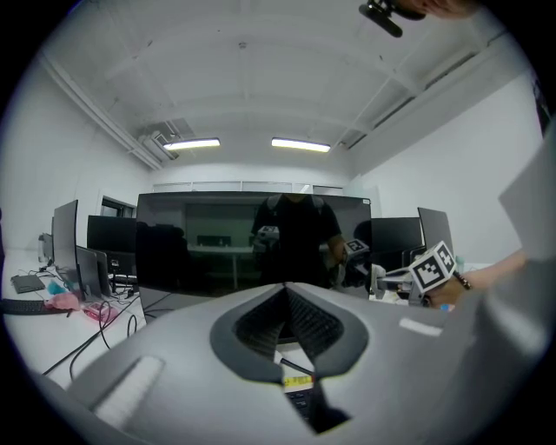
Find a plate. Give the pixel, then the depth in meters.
Not visible
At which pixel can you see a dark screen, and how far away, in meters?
251,240, 0.3m
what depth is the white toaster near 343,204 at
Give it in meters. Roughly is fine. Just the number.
No white toaster in this image
